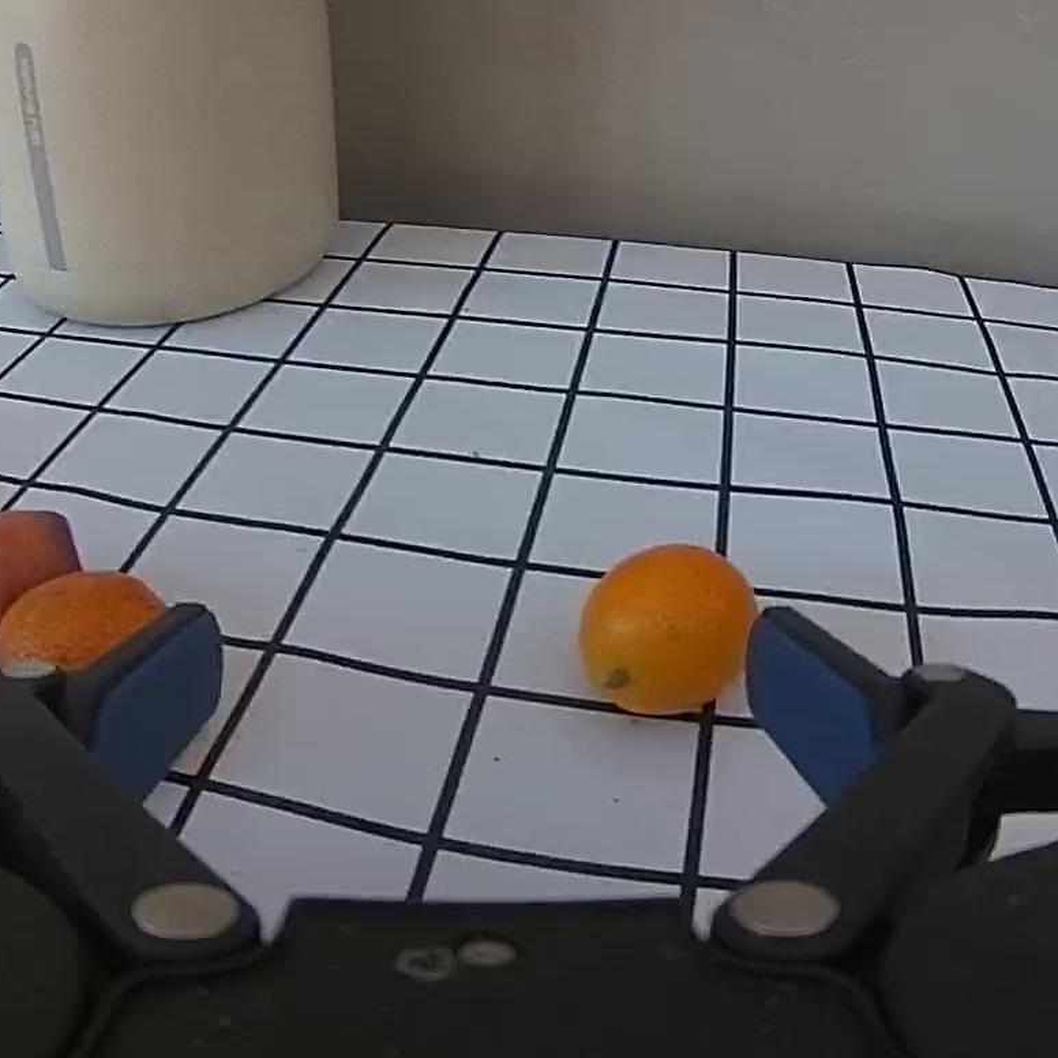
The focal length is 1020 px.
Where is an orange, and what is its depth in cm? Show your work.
Position in the image: (661, 638)
Opposite edges: (641, 714), (687, 545)
Apparent size = √((687 - 641)² + (714 - 545)²) = 175 px
Real size ≈ 3.4 cm
Distance = focal length · real size / apparent size = 1020 · 3.4 / 175 = 19.8 cm
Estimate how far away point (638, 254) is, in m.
0.391
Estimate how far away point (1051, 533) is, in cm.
24.1
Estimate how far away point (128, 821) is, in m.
0.065
